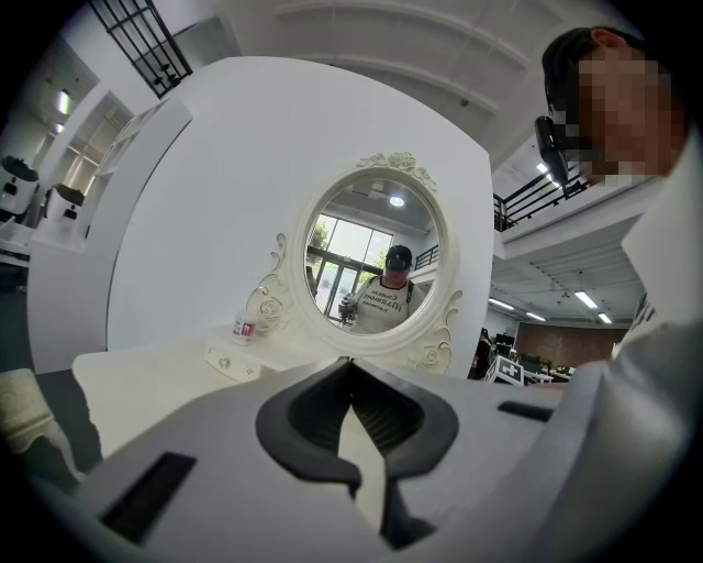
foreground pick, the point at (x=225, y=357) vs the point at (x=379, y=250) ... the point at (x=225, y=357)
distance camera to the point at (x=448, y=186) ... 54.1 cm
depth to the point at (x=394, y=326) ... 47.8 cm
the point at (x=455, y=308) depth ... 48.3 cm
lens-to-point at (x=256, y=250) distance ... 47.3 cm
